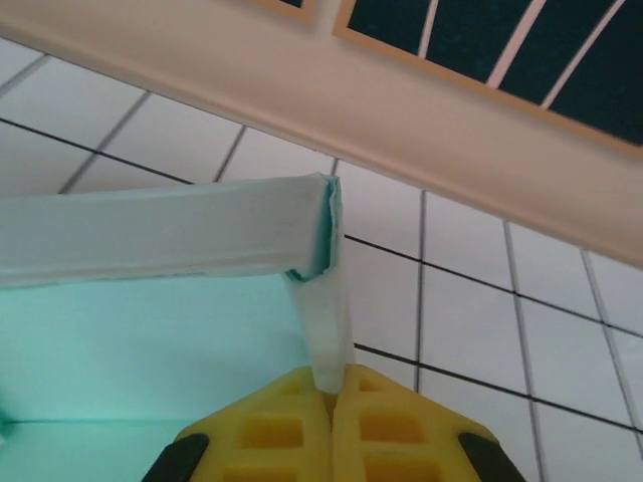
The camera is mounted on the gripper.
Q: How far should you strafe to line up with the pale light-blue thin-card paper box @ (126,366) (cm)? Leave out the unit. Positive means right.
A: -7.4
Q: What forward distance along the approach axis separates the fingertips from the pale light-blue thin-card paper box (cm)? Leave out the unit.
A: 4.1
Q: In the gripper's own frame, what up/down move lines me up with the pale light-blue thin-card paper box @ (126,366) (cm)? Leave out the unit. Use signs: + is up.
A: -3.2
